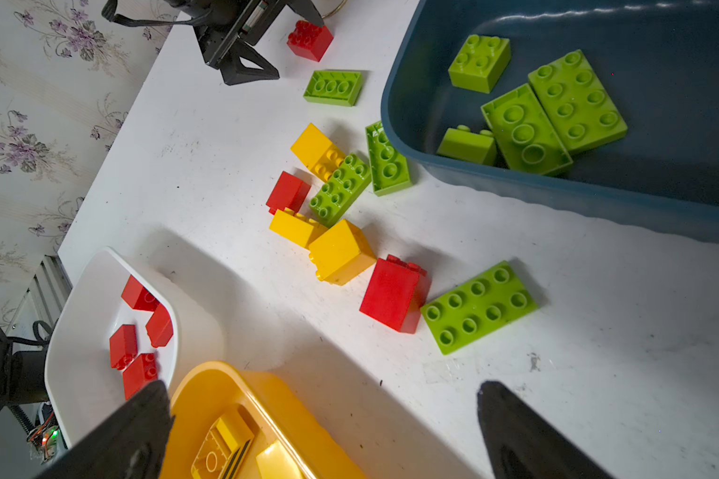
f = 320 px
| the flat green brick near (333, 88) sideways distance from gripper (metres; count right as positive) | +0.017 |
| remaining stroke from the jaw tips to the green plate near (476, 308) (metres) | 0.094 |
| the green plate near (476, 308) left-right relation to gripper | right |
| Cam view up-or-down from the gripper axis for the flat green brick near (333, 88) | up |
| depth of the flat green brick near (333, 88) (metres) | 0.337 |
